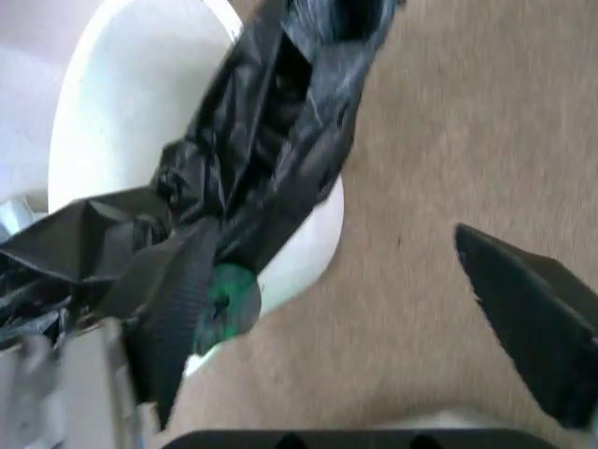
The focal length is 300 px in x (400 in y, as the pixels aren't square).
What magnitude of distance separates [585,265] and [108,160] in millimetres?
546

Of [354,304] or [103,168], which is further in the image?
[354,304]

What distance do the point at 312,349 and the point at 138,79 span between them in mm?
359

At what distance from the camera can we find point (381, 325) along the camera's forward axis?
1.399 feet

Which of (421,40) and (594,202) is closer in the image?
(594,202)

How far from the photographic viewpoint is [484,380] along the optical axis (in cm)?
37.1

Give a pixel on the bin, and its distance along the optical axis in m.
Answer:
[121, 113], 0.347 m

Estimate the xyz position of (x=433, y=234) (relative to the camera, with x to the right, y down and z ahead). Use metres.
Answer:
(0.182, 0.008, 0.399)

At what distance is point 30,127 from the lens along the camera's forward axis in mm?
548

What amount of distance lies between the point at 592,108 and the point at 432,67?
0.572ft

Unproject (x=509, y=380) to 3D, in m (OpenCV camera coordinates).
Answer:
(0.258, 0.139, 0.360)

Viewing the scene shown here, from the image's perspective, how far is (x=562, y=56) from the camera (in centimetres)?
34.5

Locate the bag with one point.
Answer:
[272, 141]

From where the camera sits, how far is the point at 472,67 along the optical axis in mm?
385

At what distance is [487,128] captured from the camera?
376 mm

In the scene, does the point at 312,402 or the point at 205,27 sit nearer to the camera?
the point at 205,27

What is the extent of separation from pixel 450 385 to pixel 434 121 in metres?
0.26

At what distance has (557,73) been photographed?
1.137 feet

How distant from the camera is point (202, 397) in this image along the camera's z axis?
0.56 m
